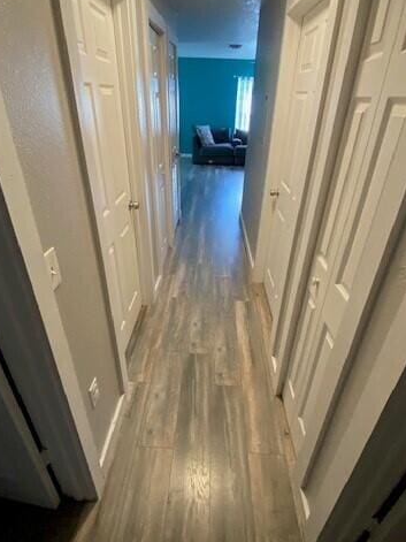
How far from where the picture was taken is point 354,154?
1.05 meters

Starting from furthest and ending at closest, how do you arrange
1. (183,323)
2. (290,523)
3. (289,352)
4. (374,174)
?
(183,323)
(289,352)
(290,523)
(374,174)

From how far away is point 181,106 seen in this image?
26.1 ft

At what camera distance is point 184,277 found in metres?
2.98

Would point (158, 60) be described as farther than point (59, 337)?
Yes

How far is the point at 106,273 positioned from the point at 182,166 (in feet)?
21.2

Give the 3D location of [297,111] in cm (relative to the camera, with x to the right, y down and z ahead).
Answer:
(59, -99, 190)

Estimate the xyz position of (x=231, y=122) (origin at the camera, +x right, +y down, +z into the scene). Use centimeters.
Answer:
(77, -397, 818)

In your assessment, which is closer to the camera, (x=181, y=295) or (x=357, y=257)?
(x=357, y=257)

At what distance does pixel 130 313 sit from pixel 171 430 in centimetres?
84

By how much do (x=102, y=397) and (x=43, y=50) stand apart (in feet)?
4.35

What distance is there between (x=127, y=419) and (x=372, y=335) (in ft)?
4.44

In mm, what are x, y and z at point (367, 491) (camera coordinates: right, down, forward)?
(498, 666, 945)

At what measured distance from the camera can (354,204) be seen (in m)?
1.03

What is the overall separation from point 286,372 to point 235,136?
7360mm

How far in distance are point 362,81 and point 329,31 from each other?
34 centimetres

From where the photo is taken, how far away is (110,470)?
1463mm

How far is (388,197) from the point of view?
77 cm

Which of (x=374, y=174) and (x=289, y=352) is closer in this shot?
(x=374, y=174)

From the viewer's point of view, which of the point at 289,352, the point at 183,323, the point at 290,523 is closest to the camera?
the point at 290,523

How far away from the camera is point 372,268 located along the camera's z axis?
2.66 feet

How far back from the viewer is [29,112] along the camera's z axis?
0.77 meters

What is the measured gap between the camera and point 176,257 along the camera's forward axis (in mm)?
3317
